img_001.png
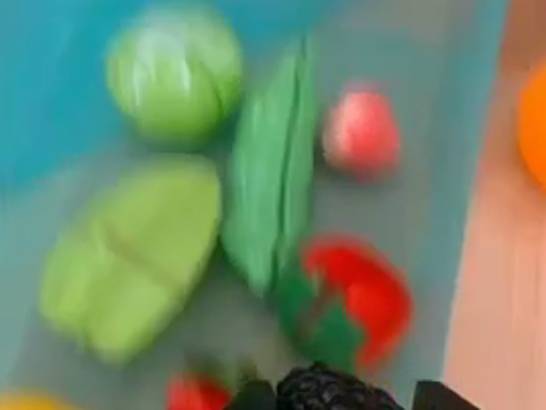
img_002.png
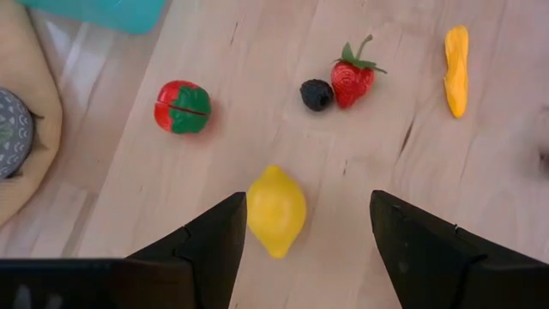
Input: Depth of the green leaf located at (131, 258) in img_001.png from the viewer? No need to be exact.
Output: 215 mm
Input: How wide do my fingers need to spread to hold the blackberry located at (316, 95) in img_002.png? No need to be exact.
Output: 23 mm
